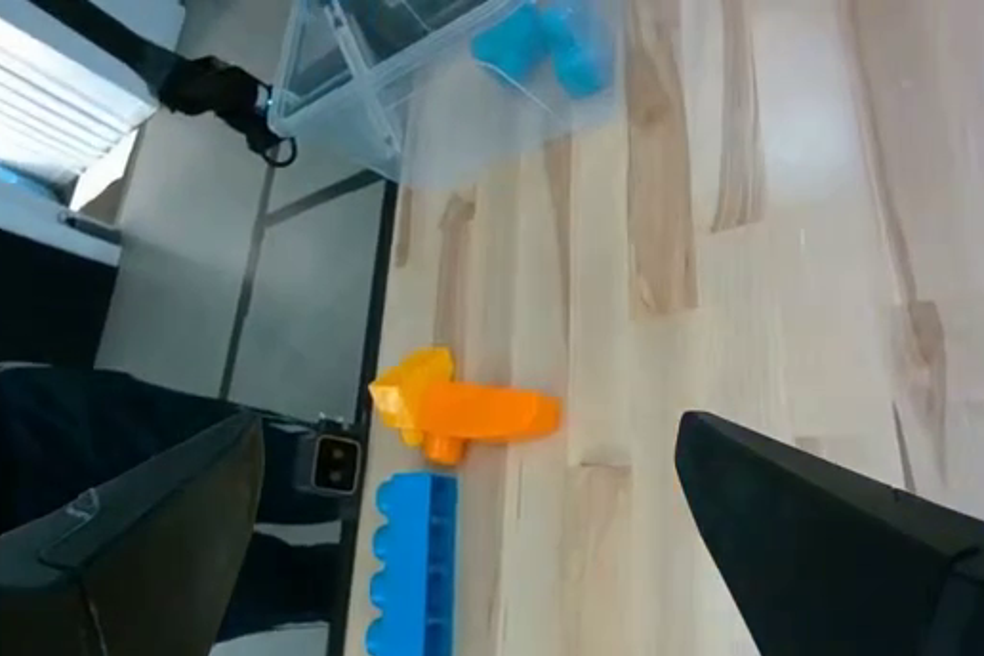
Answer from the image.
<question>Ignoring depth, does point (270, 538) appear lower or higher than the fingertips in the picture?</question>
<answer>lower</answer>
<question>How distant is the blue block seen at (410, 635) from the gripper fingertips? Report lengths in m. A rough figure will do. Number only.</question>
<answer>0.34</answer>
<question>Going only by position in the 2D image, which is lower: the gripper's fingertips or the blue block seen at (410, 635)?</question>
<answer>the blue block seen at (410, 635)</answer>
